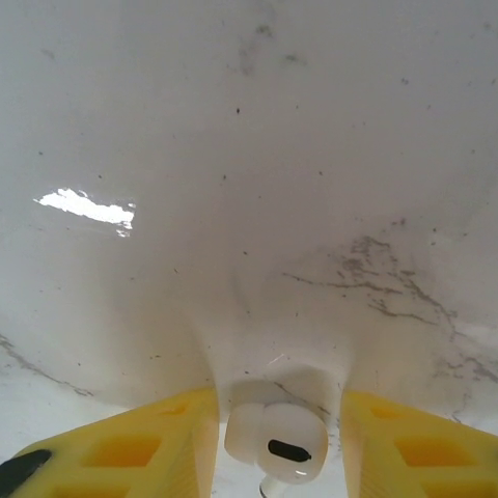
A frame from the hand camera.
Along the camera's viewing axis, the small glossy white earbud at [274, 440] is 81 mm out.
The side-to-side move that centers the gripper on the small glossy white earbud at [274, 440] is 1 mm left.
